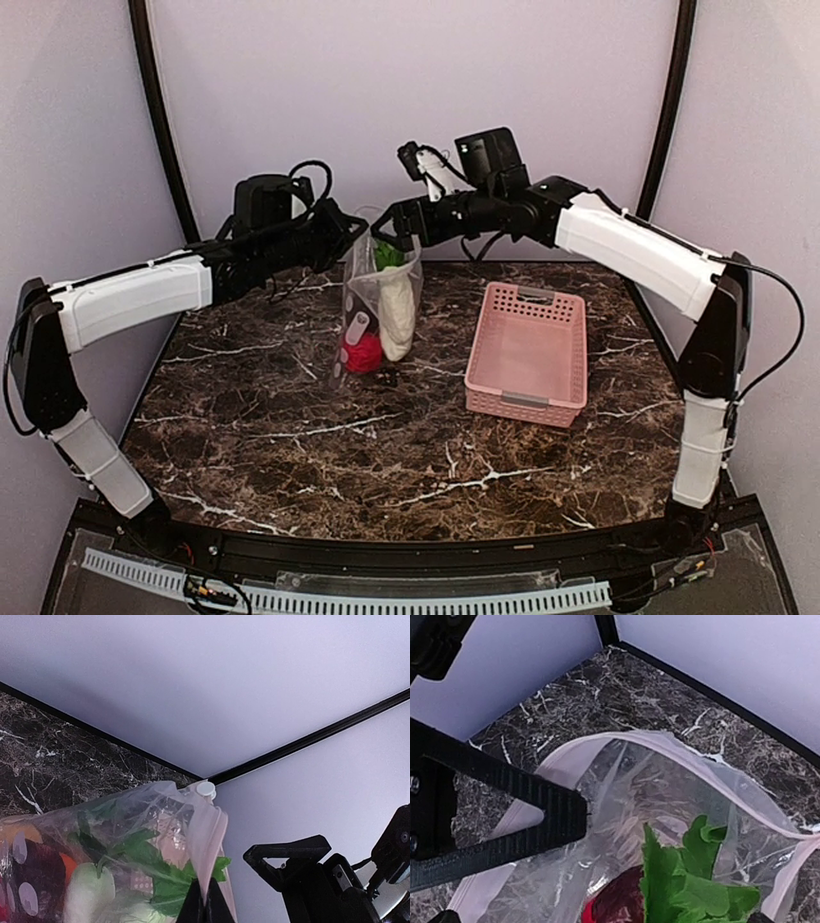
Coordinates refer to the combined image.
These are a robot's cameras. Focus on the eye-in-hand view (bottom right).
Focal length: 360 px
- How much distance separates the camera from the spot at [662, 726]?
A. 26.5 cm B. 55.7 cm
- B. 55.7 cm
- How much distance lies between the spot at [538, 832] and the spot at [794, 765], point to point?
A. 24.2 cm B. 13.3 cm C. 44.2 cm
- C. 44.2 cm
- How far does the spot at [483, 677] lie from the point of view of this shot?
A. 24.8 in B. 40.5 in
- A. 24.8 in
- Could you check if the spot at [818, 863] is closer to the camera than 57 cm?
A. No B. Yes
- B. Yes
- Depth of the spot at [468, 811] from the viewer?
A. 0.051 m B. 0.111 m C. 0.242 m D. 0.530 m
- D. 0.530 m
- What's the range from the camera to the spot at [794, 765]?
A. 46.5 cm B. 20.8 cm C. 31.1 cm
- A. 46.5 cm
